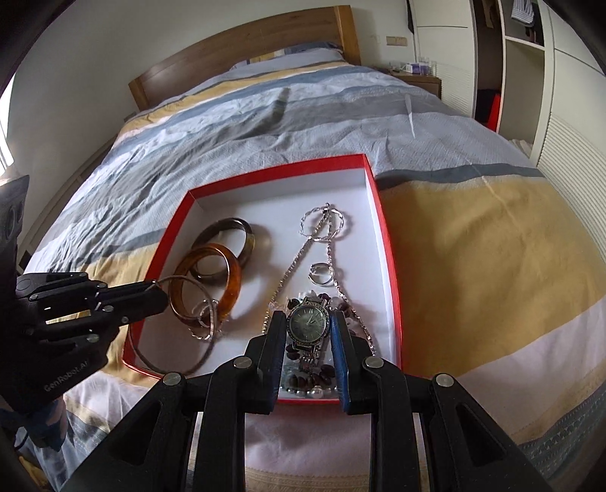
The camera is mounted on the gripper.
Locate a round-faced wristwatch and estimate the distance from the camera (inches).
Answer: (309, 322), 5 inches
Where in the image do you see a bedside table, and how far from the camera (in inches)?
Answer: (420, 79), 43 inches
